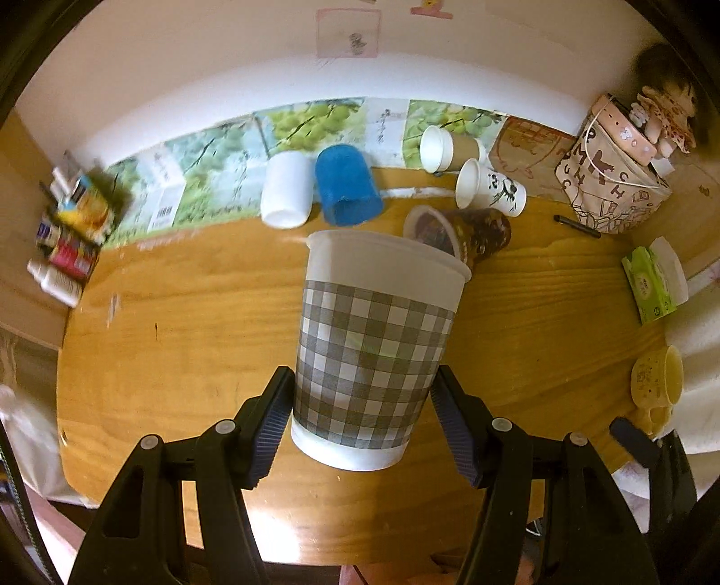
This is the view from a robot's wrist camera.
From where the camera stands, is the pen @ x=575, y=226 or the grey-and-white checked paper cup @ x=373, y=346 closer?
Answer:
grey-and-white checked paper cup
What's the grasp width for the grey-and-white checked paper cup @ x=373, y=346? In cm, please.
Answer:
5.2
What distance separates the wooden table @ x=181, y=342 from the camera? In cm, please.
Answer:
28.3
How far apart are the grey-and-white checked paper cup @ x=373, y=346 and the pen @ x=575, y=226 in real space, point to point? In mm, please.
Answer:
463
